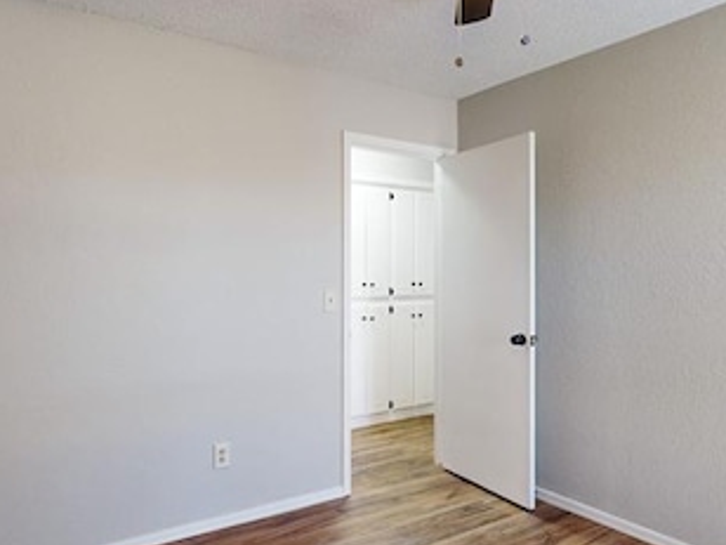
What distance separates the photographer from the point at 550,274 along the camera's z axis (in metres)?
3.07

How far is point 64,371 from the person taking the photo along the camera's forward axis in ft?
7.58

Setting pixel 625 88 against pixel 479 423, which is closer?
pixel 625 88

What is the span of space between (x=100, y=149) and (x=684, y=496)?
293cm

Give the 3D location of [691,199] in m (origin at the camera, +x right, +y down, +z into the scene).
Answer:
(1.42, -0.32, 2.49)

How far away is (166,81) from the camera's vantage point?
101 inches

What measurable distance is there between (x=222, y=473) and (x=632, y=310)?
2.09 metres

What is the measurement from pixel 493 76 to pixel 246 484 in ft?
8.34

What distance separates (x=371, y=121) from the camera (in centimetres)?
323

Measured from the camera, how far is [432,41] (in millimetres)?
2718

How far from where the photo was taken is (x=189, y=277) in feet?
8.60

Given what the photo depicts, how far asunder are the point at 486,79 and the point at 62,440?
279 cm

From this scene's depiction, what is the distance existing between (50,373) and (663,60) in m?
2.95

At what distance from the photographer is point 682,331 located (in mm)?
2526

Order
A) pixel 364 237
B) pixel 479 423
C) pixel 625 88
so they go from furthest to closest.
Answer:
pixel 364 237
pixel 479 423
pixel 625 88

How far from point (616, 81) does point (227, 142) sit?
189cm

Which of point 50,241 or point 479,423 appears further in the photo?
point 479,423

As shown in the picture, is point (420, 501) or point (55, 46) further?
point (420, 501)

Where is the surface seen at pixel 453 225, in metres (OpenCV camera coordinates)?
(0.55, -0.29, 3.46)

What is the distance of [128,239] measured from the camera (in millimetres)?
2462

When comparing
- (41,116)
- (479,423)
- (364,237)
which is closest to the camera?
(41,116)

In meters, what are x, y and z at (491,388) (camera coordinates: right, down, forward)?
(0.70, 0.64, 3.16)

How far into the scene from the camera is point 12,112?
2202 millimetres
